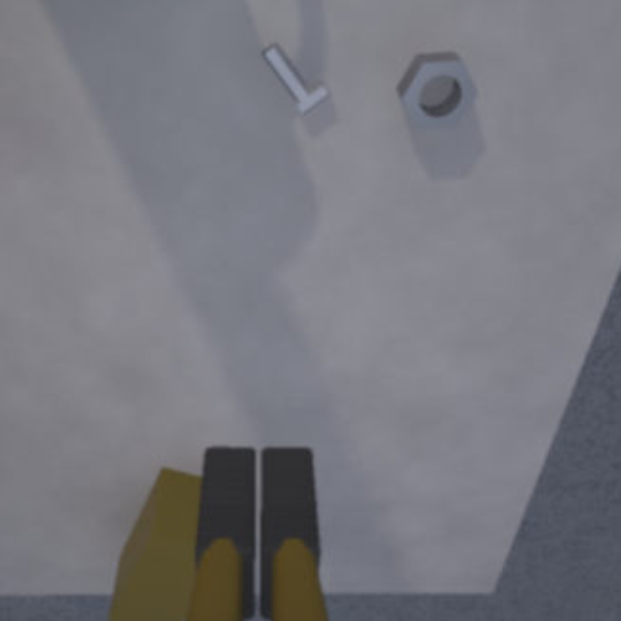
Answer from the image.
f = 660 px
1. How much do the fingers need to go left or right to get in line with the nut?
0.092 m to the right
2. Where does the hex key sit laterally compared with the fingertips?
0.016 m to the right
3. Align with the block: left or right?
left
4. Give the distance from the end effector fingertips to the point at (556, 377).
0.384 m
5. How much more must the gripper move forward for its fingers to be level with the hex key?
0.249 m
6. depth of the nut
0.329 m
